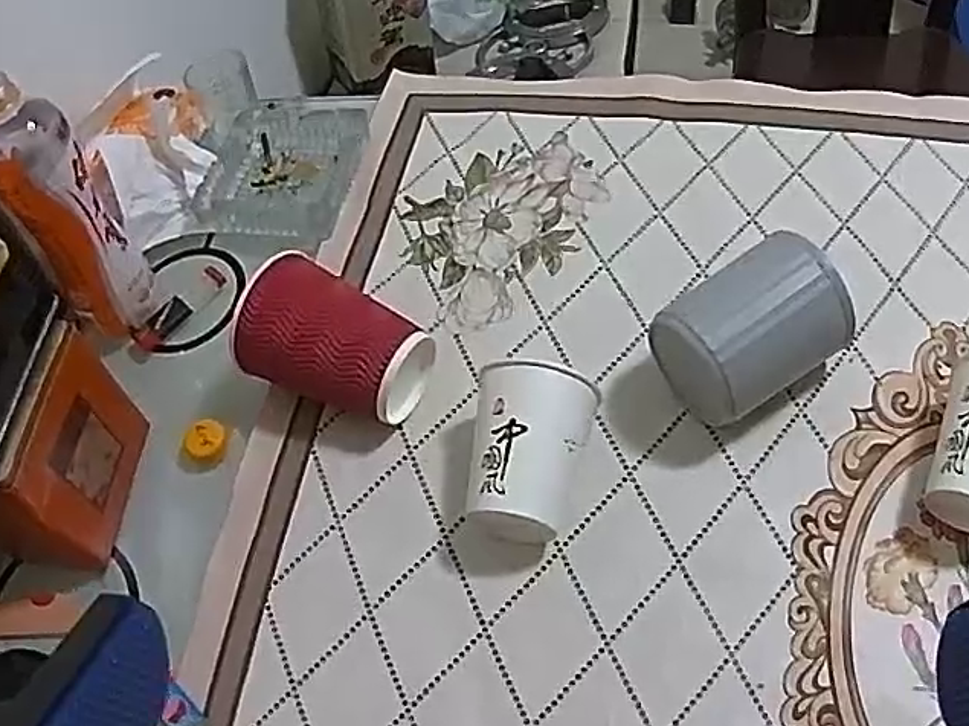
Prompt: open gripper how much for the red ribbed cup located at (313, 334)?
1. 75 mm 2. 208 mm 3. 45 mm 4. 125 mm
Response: 1

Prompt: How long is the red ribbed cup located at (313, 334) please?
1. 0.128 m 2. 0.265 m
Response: 1

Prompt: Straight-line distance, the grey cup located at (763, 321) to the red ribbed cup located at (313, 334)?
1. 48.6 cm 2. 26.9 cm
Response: 2

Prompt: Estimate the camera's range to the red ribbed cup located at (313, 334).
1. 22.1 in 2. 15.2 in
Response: 1

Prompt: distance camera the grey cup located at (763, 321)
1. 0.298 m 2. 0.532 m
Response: 2

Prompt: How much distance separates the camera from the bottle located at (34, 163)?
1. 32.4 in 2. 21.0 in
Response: 2

